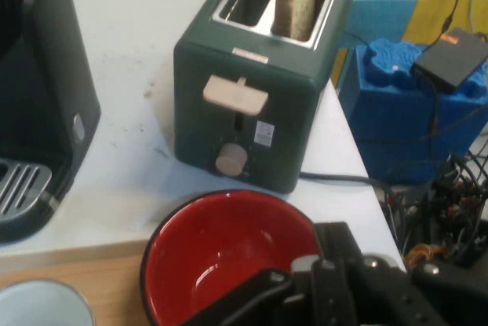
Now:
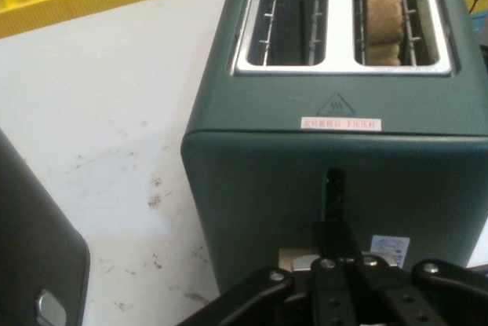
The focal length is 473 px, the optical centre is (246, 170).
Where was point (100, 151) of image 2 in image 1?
[118, 55]
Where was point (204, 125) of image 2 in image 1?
[189, 40]
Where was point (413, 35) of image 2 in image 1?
[308, 28]
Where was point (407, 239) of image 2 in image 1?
[273, 127]
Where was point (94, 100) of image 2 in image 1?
[121, 20]
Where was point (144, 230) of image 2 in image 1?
[137, 109]
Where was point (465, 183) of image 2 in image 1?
[298, 98]
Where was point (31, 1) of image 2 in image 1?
out of view
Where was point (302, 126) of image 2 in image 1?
[233, 51]
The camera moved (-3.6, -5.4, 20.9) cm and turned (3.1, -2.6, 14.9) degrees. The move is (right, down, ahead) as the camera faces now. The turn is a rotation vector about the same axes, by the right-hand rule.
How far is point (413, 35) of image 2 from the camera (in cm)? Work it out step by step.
Match in image 1: (308, 28)
Lens distortion: small
With the camera's turn undone = (308, 28) rotated by (-3.1, 2.6, -14.9) degrees = (294, 41)
Parallax in x = 294 - 413 = -119 px
Pixels from centre = 294 - 246 = 48 px
Depth = (focal length * move right - pixels from centre * move ahead) / parallax = (473 * (-3.6) - 48 * 20.9) / (-119) = (-1702.8 - 1003.2) / (-119) = -2706 / (-119) = 22.7 cm
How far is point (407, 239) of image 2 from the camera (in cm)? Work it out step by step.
Match in image 1: (273, 127)
Lens distortion: small
With the camera's turn undone = (273, 127) rotated by (-3.1, 2.6, -14.9) degrees = (286, 144)
Parallax in x = 286 - 407 = -121 px
Pixels from centre = 286 - 246 = 40 px
Depth = (focal length * move right - pixels from centre * move ahead) / parallax = (473 * (-3.6) - 40 * 20.9) / (-121) = (-1702.8 - 836) / (-121) = -2538.8 / (-121) = 21.0 cm
